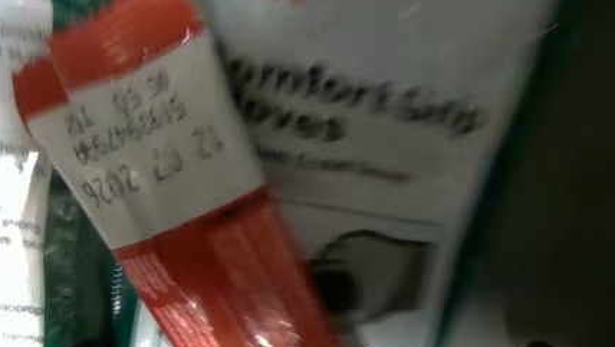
- Can you tell how far pixel (226, 251) is from the camera?
A. 10.9 centimetres
B. 7.6 centimetres
- B.
- Length of the straight line joining pixel (582, 81) and pixel (273, 245)?
A. 6.1 centimetres
B. 4.3 centimetres
- A.
- Checking: how far is pixel (582, 81) from my camera right now?
A. 2.4 centimetres
B. 5.4 centimetres
C. 3.6 centimetres
D. 8.3 centimetres
- D.
